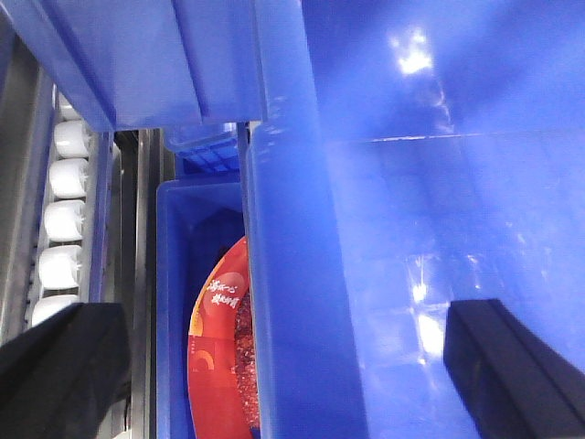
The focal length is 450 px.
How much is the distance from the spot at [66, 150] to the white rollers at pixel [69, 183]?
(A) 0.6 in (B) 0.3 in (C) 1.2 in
(C)
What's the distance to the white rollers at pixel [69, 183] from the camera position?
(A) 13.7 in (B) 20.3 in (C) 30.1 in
(A)
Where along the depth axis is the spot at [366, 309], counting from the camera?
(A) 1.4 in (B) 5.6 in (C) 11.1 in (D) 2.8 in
(C)
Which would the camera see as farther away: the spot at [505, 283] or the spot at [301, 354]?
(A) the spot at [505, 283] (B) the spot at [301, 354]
(A)
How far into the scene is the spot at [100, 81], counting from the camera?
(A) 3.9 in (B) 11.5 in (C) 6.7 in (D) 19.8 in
(B)
